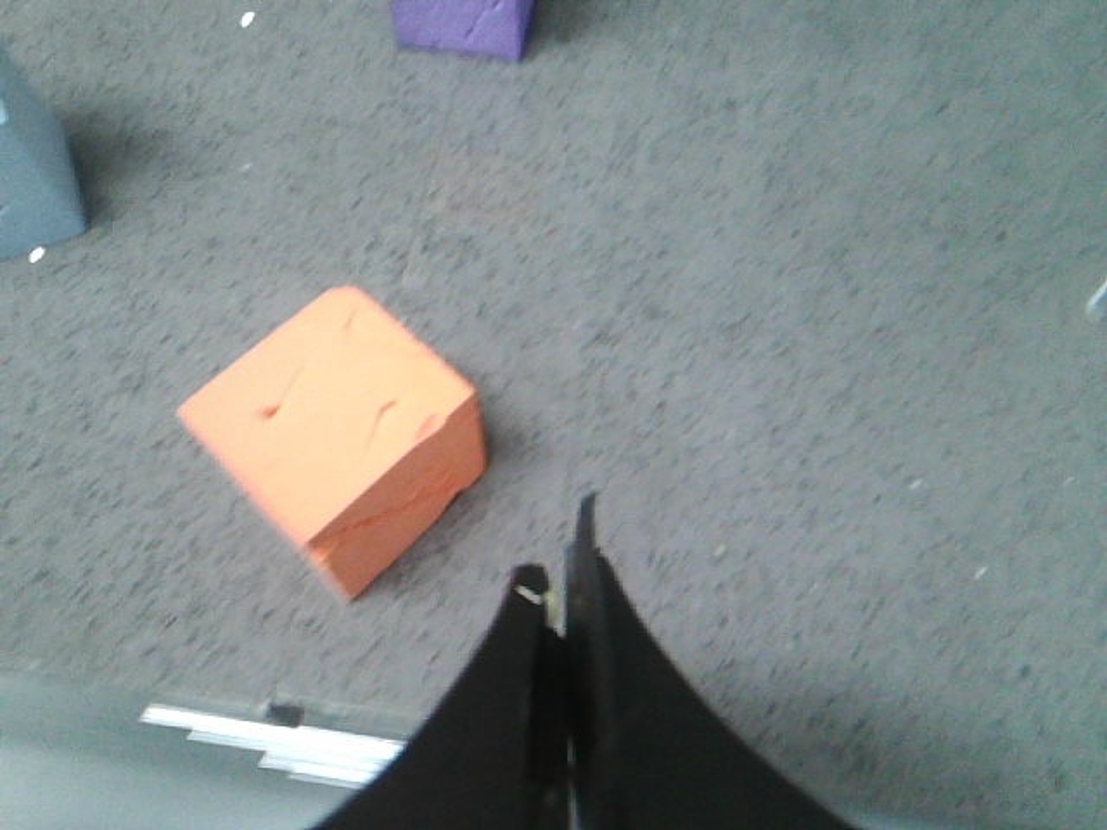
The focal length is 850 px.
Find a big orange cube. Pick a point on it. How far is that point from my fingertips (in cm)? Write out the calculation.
Where the fingertips would meet: pixel (569, 628), depth ≈ 11.7 cm
Big orange cube: pixel (339, 422), depth ≈ 24.3 cm
Forward = object depth − fingertip depth = 24.3 − 11.7 = 12.6 cm
Right of the fingertips ≈ -6.2 cm
Down from the fingertips ≈ -2.4 cm
Distance = √(forward² + right² + down²) = √(12.6² + (-6.2)² + (-2.4)²) = 14.2 cm
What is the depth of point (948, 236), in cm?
35.2
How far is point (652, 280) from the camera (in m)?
0.341
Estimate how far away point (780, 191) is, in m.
0.363
